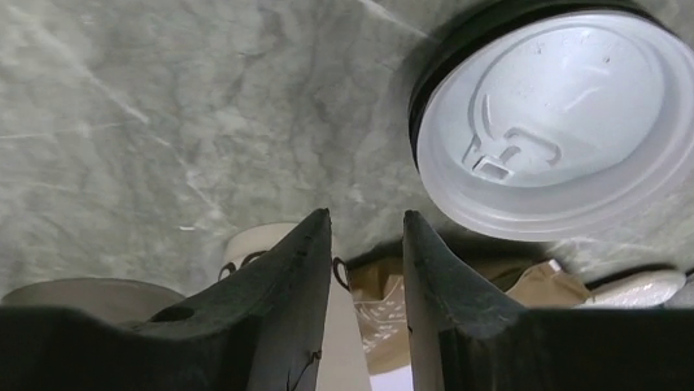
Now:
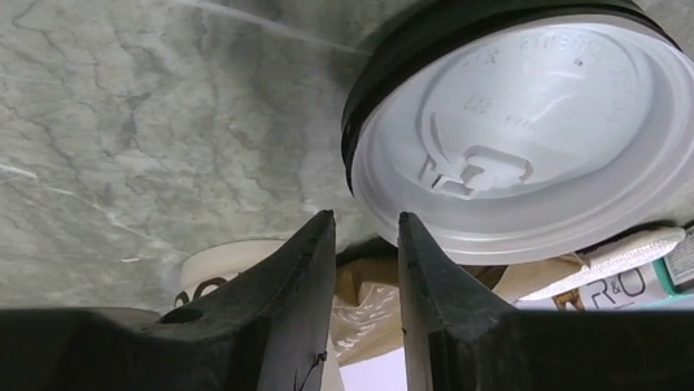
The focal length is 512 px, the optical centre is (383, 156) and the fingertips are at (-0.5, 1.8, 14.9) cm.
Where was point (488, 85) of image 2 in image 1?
[533, 73]
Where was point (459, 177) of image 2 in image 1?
[499, 157]
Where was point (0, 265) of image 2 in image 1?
[80, 215]
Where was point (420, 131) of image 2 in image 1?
[473, 110]
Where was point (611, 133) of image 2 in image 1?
[629, 128]
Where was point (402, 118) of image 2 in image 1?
[460, 96]
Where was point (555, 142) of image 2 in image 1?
[582, 131]
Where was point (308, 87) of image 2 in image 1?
[385, 66]
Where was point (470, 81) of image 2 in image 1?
[518, 68]
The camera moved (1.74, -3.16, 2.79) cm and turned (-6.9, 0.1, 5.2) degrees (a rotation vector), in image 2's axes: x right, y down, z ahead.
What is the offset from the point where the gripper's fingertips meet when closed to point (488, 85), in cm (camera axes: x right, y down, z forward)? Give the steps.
In image 1: (533, 73)
Lens distortion: small
Without the rotation = (533, 73) rotated by (6.9, -0.1, -5.2) degrees = (525, -6)
Disparity in y = -6 − 85 = -91 px
Pixels from centre = -6 − 156 = -162 px
Depth = (focal length × move down − pixels from centre × move ahead) / disparity = (512 × (-3.16) − (-162) × 2.79) / (-91) = (-1617.92 − (-451.98)) / (-91) = -1165.94 / (-91) = 12.8 cm
Right of the camera = (x − centre x) × depth / focal length = (488 − 383) × 12.8 / 512 = 2.6 cm
Down from the camera = (y − centre y) × depth / focal length = (85 − 156) × 12.8 / 512 = -1.8 cm
From the fingertips = (right, down, depth) − fingertips = (2.6, -1.8, 12.8) − (-0.5, 1.8, 14.9) = (3.1, -3.6, -2.1) cm
Is that point where the fingertips would close? no
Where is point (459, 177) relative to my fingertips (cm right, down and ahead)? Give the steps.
In image 1: (499, 157)
Lens distortion: small
Without the rotation = (499, 157) rotated by (6.9, -0.1, -5.2) degrees = (496, 85)
Disparity in y = 85 − 177 = -92 px
Pixels from centre = 85 − 156 = -71 px
Depth = (focal length × move down − pixels from centre × move ahead) / disparity = (512 × (-3.16) − (-71) × 2.79) / (-92) = (-1617.92 − (-198.09)) / (-92) = -1419.83 / (-92) = 15.4 cm
Right of the camera = (x − centre x) × depth / focal length = (459 − 383) × 15.4 / 512 = 2.3 cm
Down from the camera = (y − centre y) × depth / focal length = (177 − 156) × 15.4 / 512 = 0.6 cm
From the fingertips = (right, down, depth) − fingertips = (2.3, 0.6, 15.4) − (-0.5, 1.8, 14.9) = (2.8, -1.2, 0.5) cm
Is that point where the fingertips would close? maybe
